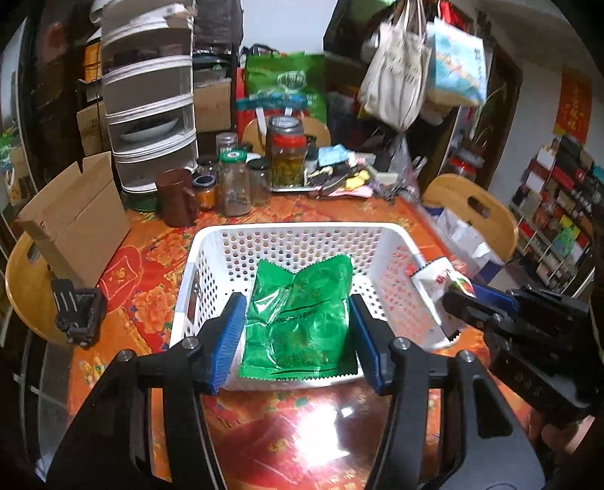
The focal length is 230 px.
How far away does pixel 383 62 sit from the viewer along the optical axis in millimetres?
596

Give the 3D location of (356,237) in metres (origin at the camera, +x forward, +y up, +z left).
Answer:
(0.352, 0.000, -0.094)

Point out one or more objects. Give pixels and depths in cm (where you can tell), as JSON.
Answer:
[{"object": "white packet", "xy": [440, 286], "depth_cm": 14.7}, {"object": "cardboard box", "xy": [76, 218]}, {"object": "white perforated basket", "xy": [264, 236], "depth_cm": 33.3}, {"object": "brown mug", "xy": [177, 198], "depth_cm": 44.7}, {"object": "green snack packet", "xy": [302, 316], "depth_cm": 11.1}, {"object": "tall pickle jar", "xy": [287, 154], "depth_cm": 57.6}]

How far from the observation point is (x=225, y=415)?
227mm

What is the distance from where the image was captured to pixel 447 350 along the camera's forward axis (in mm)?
304

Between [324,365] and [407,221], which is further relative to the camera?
[407,221]

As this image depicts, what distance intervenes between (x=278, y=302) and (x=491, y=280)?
72.2 centimetres

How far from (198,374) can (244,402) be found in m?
0.250

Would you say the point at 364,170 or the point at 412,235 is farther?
the point at 364,170

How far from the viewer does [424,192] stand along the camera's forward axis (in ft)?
2.439

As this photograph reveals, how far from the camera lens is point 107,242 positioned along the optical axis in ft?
1.229

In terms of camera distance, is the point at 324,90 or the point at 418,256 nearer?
the point at 418,256

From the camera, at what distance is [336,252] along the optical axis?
1.201 ft

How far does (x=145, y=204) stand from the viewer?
51.0 cm

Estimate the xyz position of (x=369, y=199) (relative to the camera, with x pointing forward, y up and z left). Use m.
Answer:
(0.643, 0.112, -0.212)

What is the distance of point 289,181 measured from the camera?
615mm

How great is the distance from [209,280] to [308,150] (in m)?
0.490

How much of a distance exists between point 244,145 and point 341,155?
28.5 cm
